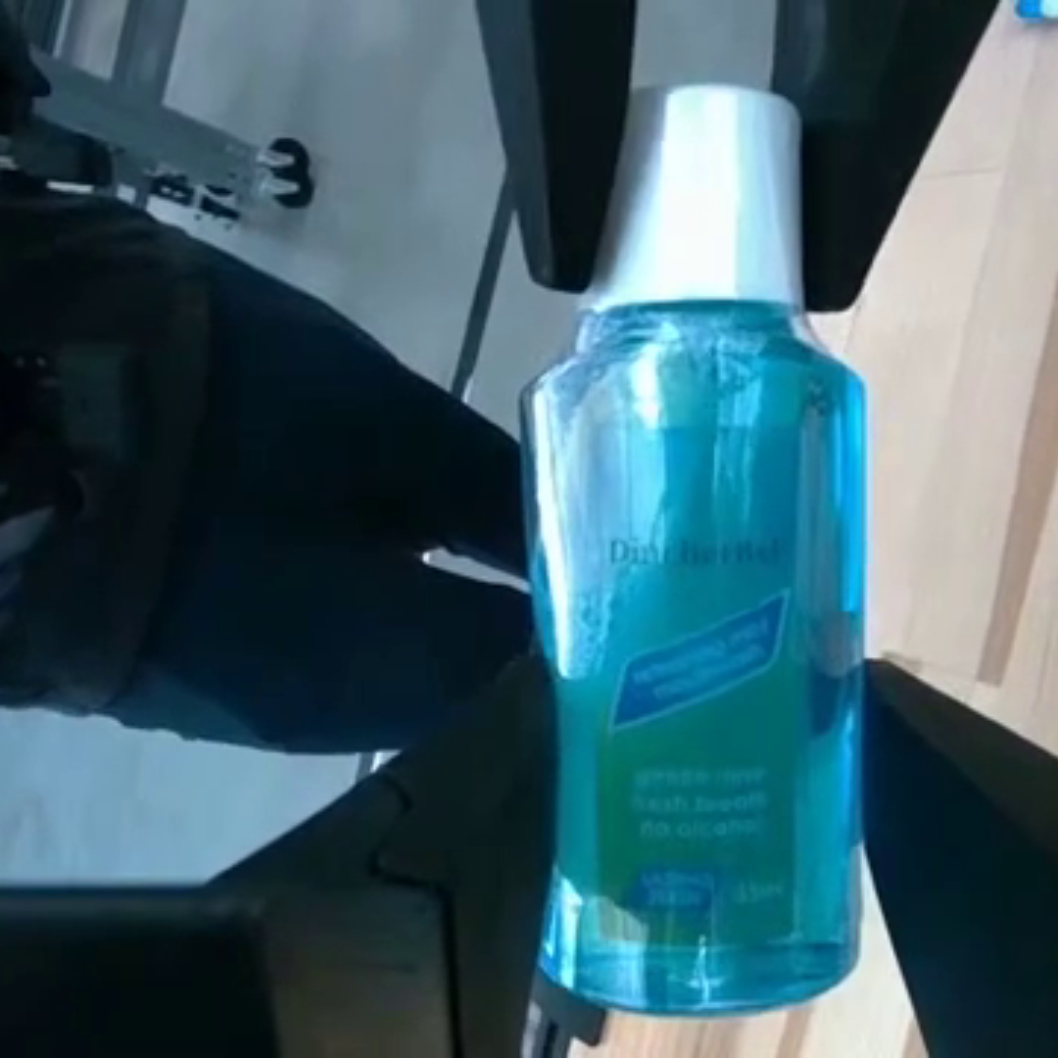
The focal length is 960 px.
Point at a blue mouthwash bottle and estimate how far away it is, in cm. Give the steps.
Location: (695, 415)
Opposite edges: (534, 555), (863, 545)
Apparent size = √((863 - 534)² + (555 - 545)²) = 329 px
Actual size ≈ 3.2 cm
Distance = focal length · actual size / apparent size = 960 · 3.2 / 329 = 9.3 cm
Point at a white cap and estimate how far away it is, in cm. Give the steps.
Location: (703, 239)
Opposite edges: (690, 86), (693, 298)
Apparent size = √((693 - 690)² + (298 - 86)²) = 212 px
Actual size ≈ 1.9 cm
Distance = focal length · actual size / apparent size = 960 · 1.9 / 212 = 8.6 cm
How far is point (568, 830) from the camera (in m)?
0.091
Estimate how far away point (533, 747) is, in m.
0.084
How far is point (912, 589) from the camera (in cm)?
32.9
